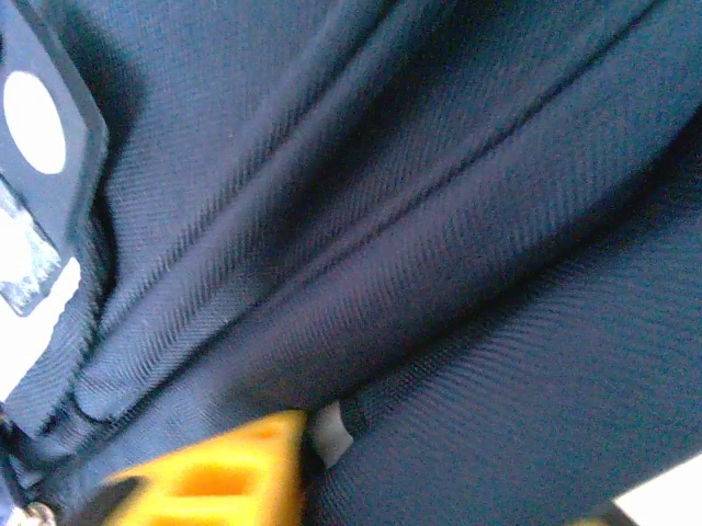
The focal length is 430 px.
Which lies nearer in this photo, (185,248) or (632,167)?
(632,167)

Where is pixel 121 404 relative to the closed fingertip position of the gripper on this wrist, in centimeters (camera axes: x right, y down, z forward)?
(-6.1, 0.1, 1.9)

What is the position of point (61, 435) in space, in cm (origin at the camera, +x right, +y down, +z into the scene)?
(-9.0, 5.2, 13.3)

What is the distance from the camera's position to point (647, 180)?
0.212ft

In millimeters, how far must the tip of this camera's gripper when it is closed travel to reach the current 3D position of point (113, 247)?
74

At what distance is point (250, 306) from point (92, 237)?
49 millimetres

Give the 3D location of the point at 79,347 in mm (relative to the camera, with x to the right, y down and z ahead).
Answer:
(-72, 21, 113)

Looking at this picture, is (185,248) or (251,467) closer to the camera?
(251,467)

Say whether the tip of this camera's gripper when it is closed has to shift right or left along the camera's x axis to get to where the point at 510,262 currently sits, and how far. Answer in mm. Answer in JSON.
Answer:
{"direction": "right", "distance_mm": 25}

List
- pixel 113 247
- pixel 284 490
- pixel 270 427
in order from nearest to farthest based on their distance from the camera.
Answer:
pixel 284 490 → pixel 270 427 → pixel 113 247

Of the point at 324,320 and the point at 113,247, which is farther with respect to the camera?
the point at 113,247

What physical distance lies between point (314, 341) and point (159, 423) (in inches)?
2.12

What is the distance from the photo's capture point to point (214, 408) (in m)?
0.094

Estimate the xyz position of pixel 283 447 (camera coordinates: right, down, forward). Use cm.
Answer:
(-1.1, 3.0, 7.2)

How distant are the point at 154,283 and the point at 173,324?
11 mm

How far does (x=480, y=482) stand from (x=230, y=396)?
56mm

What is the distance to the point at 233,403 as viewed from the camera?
0.093m

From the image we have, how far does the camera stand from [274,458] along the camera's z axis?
0.226 feet

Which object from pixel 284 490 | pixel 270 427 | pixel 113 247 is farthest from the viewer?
pixel 113 247

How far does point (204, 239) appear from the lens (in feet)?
0.293

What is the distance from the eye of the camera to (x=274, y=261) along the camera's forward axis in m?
0.088

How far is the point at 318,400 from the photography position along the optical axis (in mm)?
89

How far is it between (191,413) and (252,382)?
20mm

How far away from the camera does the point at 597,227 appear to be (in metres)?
0.067

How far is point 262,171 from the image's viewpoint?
0.268 feet
